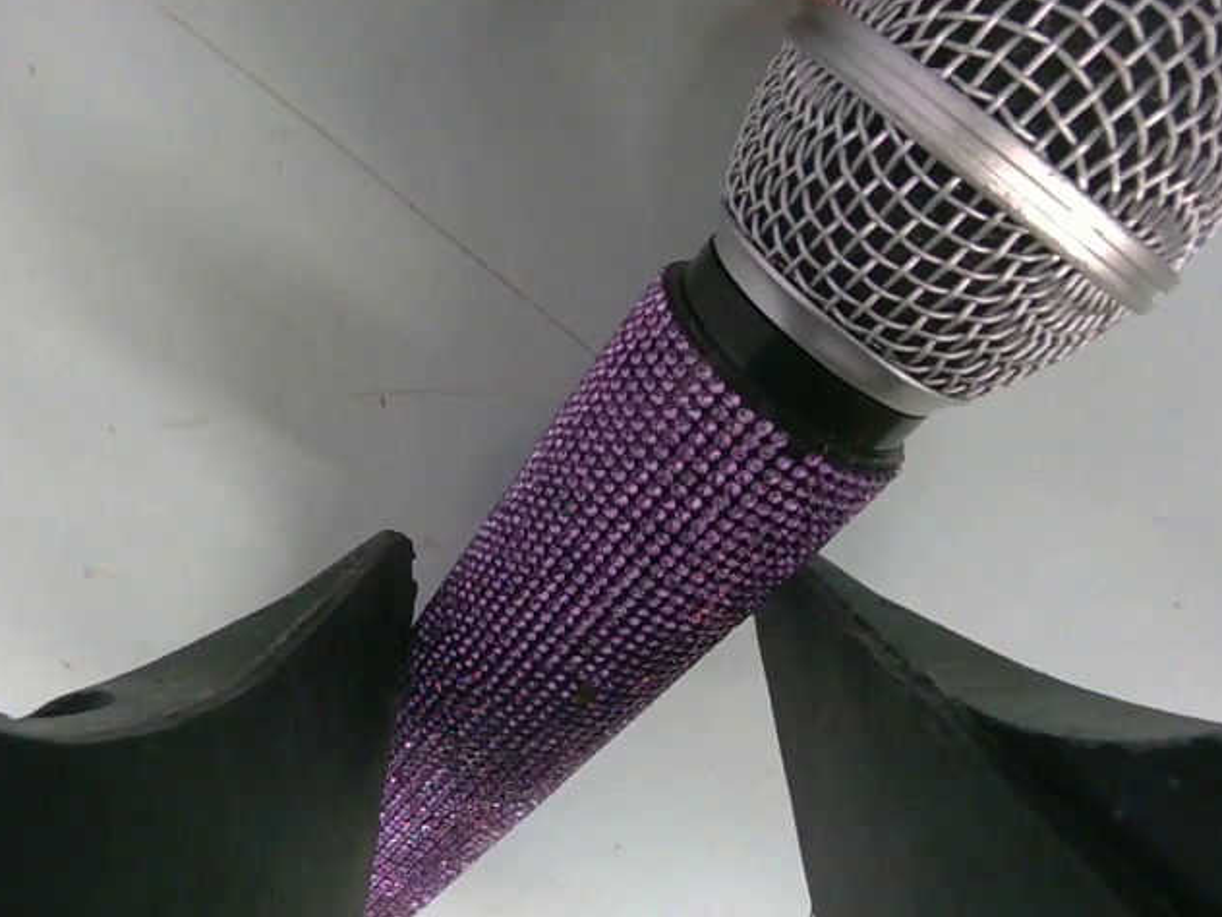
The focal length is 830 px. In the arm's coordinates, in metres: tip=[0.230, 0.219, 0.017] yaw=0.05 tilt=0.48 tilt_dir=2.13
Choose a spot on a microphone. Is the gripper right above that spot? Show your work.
Microphone: pixel (1004, 140)
Spot straight below the gripper: (584, 553)
Error right in the picture ~ 0.048 m
Error up in the picture ~ 0.076 m
Picture right, in the arm's axes = (cos(yaw), sin(yaw)) = (cos(0.05), sin(0.05)) = (0.999, 0.050)
Picture up, in the arm's axes = (-sin(yaw), cos(yaw)) = (-0.050, 0.999)
Move = error right * picture right + error up * picture up = 0.048 * (0.999, 0.050) + 0.076 * (-0.050, 0.999) = (0.044, 0.078) m
New position = tip + move = (0.230, 0.219) + (0.044, 0.078) = (0.274, 0.297) m
Length of the move = sqrt(0.044**2 + 0.078**2) = 0.090 m
Lined up (within 0.02 m)? 0.090 >= 0.02, so no
